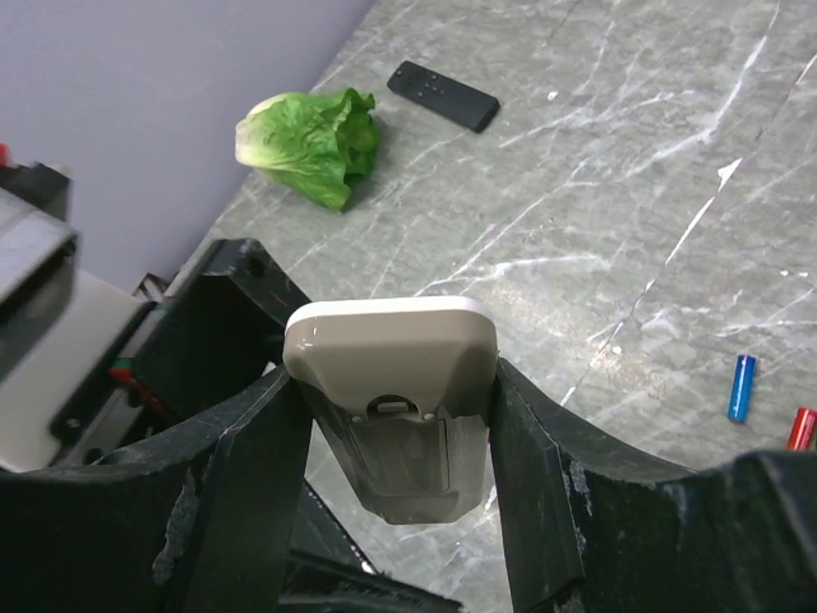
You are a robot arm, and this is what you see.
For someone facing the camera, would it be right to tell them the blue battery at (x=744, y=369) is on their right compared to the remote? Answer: no
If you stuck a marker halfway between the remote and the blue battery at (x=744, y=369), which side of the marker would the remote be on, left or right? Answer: left
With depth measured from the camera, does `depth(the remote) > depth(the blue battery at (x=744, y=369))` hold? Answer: yes
